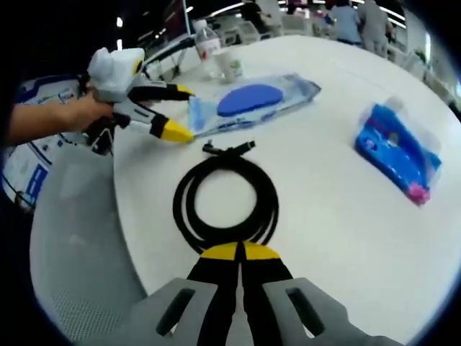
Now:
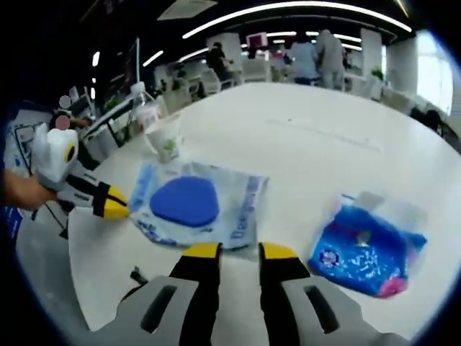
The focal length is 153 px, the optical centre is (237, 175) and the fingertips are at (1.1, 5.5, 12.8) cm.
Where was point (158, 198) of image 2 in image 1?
[227, 100]
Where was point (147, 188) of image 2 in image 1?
[213, 101]
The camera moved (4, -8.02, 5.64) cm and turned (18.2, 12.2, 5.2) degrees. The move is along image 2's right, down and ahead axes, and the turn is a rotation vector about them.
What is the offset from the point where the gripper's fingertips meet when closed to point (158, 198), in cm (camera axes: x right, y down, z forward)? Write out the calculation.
Match in image 1: (227, 100)
Lens distortion: too large to triangulate
Estimated depth ~ 20.4 cm
Right of the camera ~ -11.8 cm
Down from the camera ~ 3.4 cm
Offset = (right, down, depth) - fingertips = (-11.8, 3.4, 20.4) - (1.1, 5.5, 12.8) = (-12.9, -2.1, 7.6) cm
Would the fingertips close on that exact spot? no
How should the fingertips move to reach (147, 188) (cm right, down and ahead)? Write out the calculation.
Match in image 1: (213, 101)
Lens distortion: too large to triangulate
Estimated depth ~ 22.4 cm
Right of the camera ~ -15.1 cm
Down from the camera ~ 2.1 cm
Offset = (right, down, depth) - fingertips = (-15.1, 2.1, 22.4) - (1.1, 5.5, 12.8) = (-16.2, -3.4, 9.6) cm
Would the fingertips close on that exact spot? no
